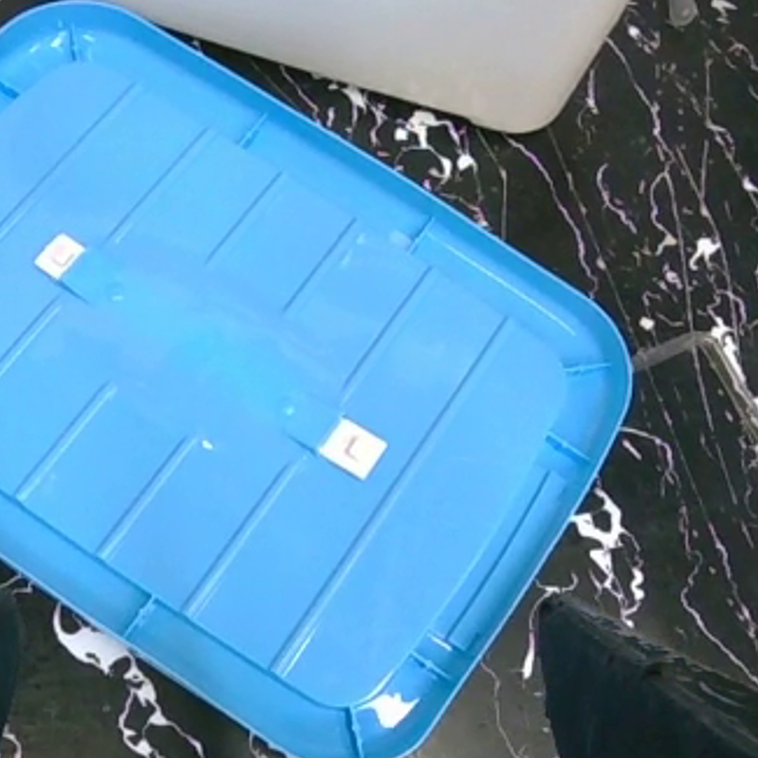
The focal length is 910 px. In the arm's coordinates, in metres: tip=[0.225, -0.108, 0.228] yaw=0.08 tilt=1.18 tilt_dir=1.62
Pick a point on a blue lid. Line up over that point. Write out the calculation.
Blue lid: at (269, 413)
Where the gripper would land: (234, 710)
Offset right in the picture ≈ 0.012 m
Offset up in the picture ≈ 0.123 m
Picture right, in the arm's axes = (cos(yaw), sin(yaw)) = (cos(0.08), sin(0.08)) = (0.997, 0.080)
Picture up, in the arm's axes = (-sin(yaw), cos(yaw)) = (-0.080, 0.997)
Move = offset right × picture right + offset up × picture up = 0.012 × (0.997, 0.080) + 0.123 × (-0.080, 0.997) = (0.002, 0.124) m
Target = tip + move = (0.225, -0.108) + (0.002, 0.124) = (0.227, 0.016) m
Distance to move = √(0.002² + 0.124²) = 0.124 m
Lined up before moving (within 0.02 m)? 0.124 ≥ 0.02, so no
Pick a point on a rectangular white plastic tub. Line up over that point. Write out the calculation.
Rectangular white plastic tub: at (481, 24)
Where the gripper would land: (234, 710)
Offset right in the picture ≈ 0.096 m
Offset up in the picture ≈ 0.282 m
Picture right, in the arm's axes = (cos(yaw), sin(yaw)) = (cos(0.08), sin(0.08)) = (0.997, 0.080)
Picture up, in the arm's axes = (-sin(yaw), cos(yaw)) = (-0.080, 0.997)
Move = offset right × picture right + offset up × picture up = 0.096 × (0.997, 0.080) + 0.282 × (-0.080, 0.997) = (0.073, 0.289) m
Target = tip + move = (0.225, -0.108) + (0.073, 0.289) = (0.298, 0.181) m
Distance to move = √(0.073² + 0.289²) = 0.298 m
Lined up before moving (within 0.02 m)? 0.298 ≥ 0.02, so no
